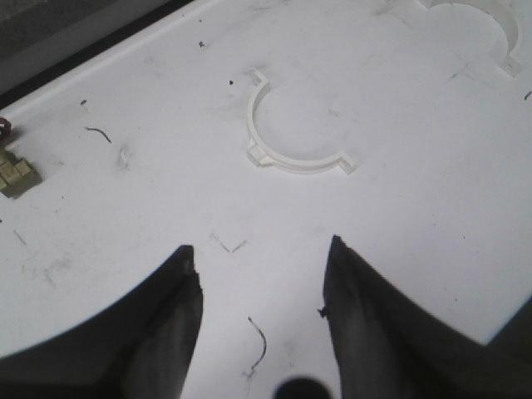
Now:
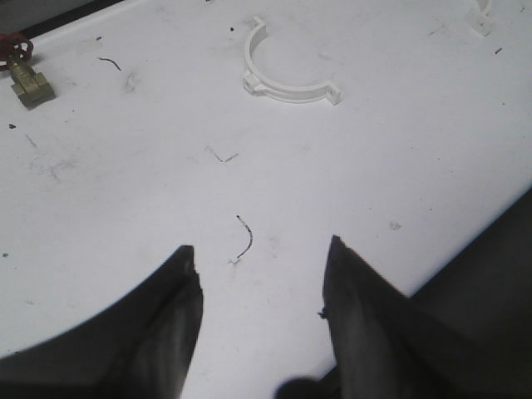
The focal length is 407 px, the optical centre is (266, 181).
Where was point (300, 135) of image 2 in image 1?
[312, 216]
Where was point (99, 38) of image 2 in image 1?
[83, 102]
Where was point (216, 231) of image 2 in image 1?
[227, 341]
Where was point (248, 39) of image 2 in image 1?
[250, 101]
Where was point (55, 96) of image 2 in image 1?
[41, 179]
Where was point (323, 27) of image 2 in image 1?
[333, 74]
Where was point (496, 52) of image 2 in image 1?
[525, 97]
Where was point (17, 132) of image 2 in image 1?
[4, 228]
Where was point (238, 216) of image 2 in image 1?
[250, 319]
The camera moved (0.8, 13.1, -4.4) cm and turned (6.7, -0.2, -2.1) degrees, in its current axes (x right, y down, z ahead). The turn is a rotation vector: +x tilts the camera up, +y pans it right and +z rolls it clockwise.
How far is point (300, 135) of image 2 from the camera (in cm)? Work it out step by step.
Same point in image 1: (312, 216)
Lens distortion: small
Corrected for the turn = (312, 216) rotated by (-6.7, 0.2, 2.1) degrees = (312, 266)
Disparity in y = 266 - 135 = 131 px
Pixels from centre = 266 - 181 = 85 px
Depth = (focal length · move down - pixels from centre · move ahead) / disparity = (407 · 13.1 - 85 · (-4.4)) / 131 = (5331.7 - (-374)) / 131 = 5705.7 / 131 = 43.6 cm
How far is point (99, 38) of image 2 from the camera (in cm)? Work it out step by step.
Same point in image 1: (83, 102)
Lens distortion: small
Corrected for the turn = (83, 102) rotated by (-6.7, 0.2, 2.1) degrees = (90, 144)
Disparity in y = 144 - 38 = 106 px
Pixels from centre = 144 - 181 = -37 px
Depth = (focal length · move down - pixels from centre · move ahead) / disparity = (407 · 13.1 - (-37) · (-4.4)) / 106 = (5331.7 - 162.8) / 106 = 5168.9 / 106 = 48.8 cm
